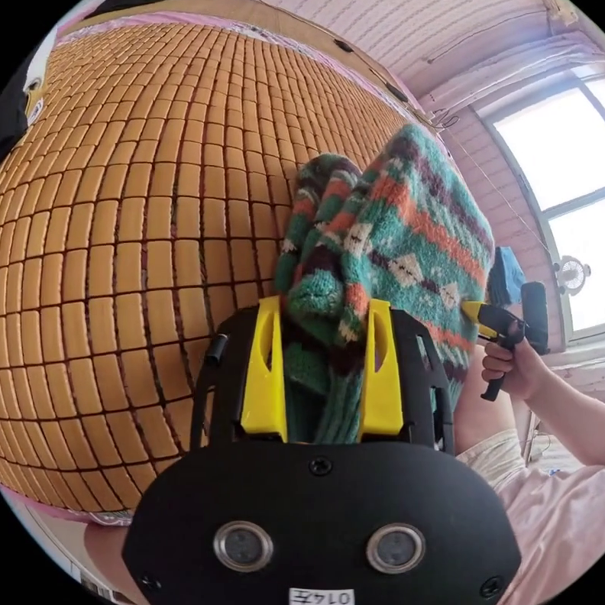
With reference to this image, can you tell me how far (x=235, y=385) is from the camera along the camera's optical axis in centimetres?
7.6

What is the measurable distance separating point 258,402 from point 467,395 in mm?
527

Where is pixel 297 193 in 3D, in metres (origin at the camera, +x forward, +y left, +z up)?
(0.230, 0.008, 0.125)

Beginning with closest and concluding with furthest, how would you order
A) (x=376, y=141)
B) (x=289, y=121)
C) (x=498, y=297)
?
(x=289, y=121), (x=376, y=141), (x=498, y=297)

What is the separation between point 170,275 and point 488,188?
219.4 cm

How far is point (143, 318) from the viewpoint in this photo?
0.143m

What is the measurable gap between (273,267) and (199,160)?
14.5 centimetres

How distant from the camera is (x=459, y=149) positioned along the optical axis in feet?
4.228

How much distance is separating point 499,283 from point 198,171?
3.209 feet

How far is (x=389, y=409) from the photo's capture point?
6.4cm

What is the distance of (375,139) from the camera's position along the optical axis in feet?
1.377

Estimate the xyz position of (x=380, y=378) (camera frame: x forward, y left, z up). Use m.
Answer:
(0.074, -0.028, -0.029)

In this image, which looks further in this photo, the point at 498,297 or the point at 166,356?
the point at 498,297

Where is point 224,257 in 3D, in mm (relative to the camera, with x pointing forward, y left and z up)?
(187, 71, 40)

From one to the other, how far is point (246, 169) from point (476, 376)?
601 millimetres

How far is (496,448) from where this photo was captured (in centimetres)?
23.8

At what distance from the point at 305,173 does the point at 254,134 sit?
0.316ft

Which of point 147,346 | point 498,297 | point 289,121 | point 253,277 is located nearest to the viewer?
point 147,346

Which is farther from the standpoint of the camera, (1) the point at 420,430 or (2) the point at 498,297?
(2) the point at 498,297

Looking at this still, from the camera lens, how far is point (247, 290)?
0.192 metres

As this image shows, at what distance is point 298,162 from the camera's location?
26.5cm

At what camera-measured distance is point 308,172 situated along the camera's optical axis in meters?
0.235
